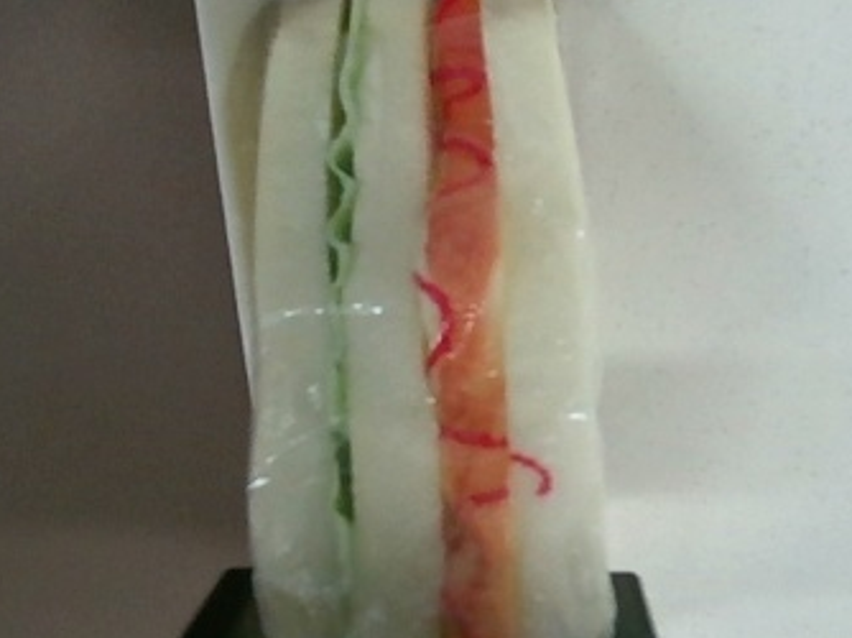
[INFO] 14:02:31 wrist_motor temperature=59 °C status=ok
1. How far in the gripper's pointing direction does the point near 837,179 lie beyond the fingertips in millimeters? A rough figure will do.
32 mm more.
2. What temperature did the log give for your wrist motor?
59 °C
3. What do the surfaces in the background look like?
There is a plain dark grey-brown area on the left and a pale, off-white surface on the right.
4. How far laterally do the gripper fingers have to travel to be aligned with the point near 837,179 in millimeters? A rough figure will do.
Roughly 73 mm right for the point near 837,179.
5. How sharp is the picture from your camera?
Somewhat blurry and grainy
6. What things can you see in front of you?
A wrapped sandwich and dark gripper tips
